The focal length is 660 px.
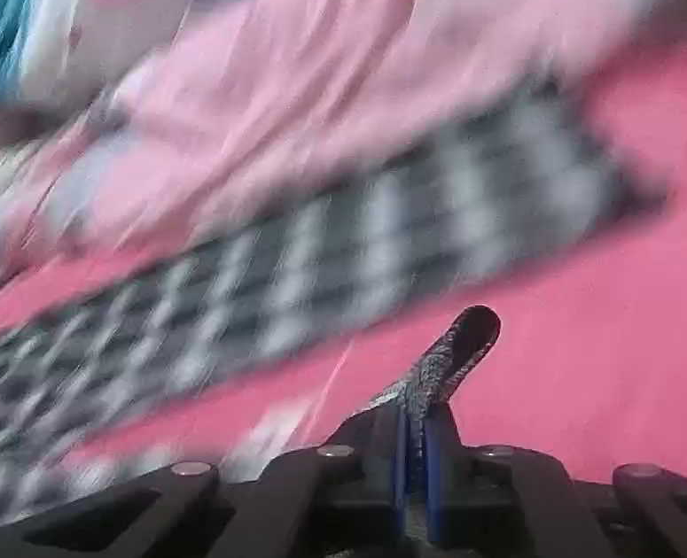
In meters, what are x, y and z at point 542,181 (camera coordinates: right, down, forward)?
(0.117, -0.058, 0.378)

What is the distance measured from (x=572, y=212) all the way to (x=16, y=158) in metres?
0.926

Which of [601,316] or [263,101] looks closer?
[601,316]

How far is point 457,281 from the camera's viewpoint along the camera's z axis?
332 millimetres

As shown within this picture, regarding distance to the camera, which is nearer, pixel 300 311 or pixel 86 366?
pixel 300 311

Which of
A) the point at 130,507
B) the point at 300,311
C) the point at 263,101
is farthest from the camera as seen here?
the point at 263,101

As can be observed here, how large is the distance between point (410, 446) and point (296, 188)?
1.483 feet

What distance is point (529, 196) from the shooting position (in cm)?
36.9

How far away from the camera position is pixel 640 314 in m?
0.248

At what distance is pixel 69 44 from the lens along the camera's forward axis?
79.4cm

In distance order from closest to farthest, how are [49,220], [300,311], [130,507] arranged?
[130,507] → [300,311] → [49,220]

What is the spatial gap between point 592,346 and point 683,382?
0.045m

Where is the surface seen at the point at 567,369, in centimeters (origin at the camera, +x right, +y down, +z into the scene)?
(8.6, 3.5, 24.3)

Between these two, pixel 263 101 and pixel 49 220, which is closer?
pixel 263 101

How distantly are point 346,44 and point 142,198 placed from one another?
10.58 inches

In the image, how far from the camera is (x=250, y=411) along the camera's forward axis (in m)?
0.319

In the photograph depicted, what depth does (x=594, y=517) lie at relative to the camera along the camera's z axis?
7.6cm

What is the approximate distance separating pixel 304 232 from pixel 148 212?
22.6 cm

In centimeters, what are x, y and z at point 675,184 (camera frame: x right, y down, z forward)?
(17.0, -4.9, 31.1)

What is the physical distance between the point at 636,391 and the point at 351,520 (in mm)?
161

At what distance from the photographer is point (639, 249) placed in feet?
0.925

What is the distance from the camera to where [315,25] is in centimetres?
58.5

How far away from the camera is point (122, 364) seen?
17.66 inches
